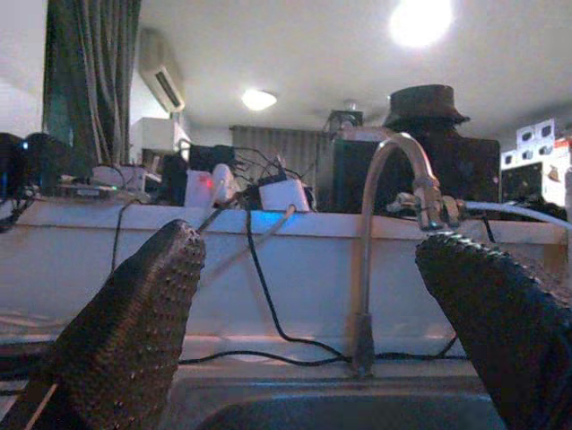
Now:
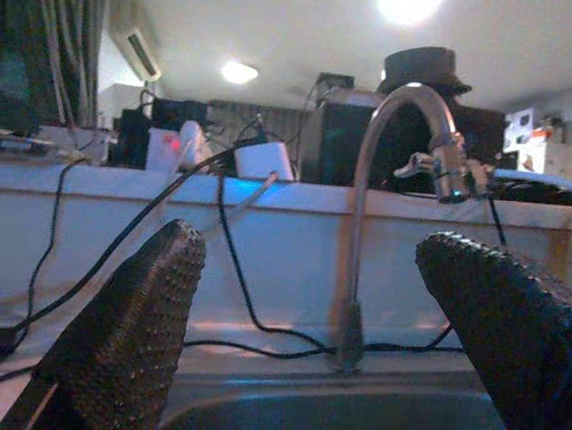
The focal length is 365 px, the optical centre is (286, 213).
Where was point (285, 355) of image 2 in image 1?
[307, 362]
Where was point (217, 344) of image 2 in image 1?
[249, 353]
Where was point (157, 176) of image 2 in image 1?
[196, 211]
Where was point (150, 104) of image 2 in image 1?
[186, 149]
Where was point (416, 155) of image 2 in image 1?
[401, 195]
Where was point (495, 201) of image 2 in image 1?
[490, 222]
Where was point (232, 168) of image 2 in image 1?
[257, 202]
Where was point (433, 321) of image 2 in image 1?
[441, 332]
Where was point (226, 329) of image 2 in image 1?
[256, 340]
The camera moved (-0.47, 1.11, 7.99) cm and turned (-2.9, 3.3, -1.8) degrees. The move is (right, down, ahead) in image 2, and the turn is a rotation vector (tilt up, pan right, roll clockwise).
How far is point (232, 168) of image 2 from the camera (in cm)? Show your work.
Same point in image 1: (257, 202)
Lens distortion: small
Corrected for the turn = (257, 202) rotated by (2.9, -3.3, 1.8) degrees = (236, 182)
Shift in y = 182 - 168 = 14 px
Pixels from centre = 182 - 213 = -31 px
Depth = (focal length * move down - pixels from centre * move ahead) / shift = (365 * 1.11 - (-31) * 7.99) / 14 = (405.15 - (-247.69)) / 14 = 652.84 / 14 = 46.6 cm
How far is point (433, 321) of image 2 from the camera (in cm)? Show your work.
Same point in image 1: (441, 332)
Lens distortion: small
Corrected for the turn = (441, 332) rotated by (2.9, -3.3, 1.8) degrees = (411, 314)
Shift in x = 411 - 433 = -22 px
Pixels from centre = 411 - 286 = 125 px
Depth = (focal length * move right - pixels from centre * move ahead) / shift = (365 * (-0.47) - 125 * 7.99) / (-22) = (-171.55 - 998.75) / (-22) = -1170.3 / (-22) = 53.2 cm
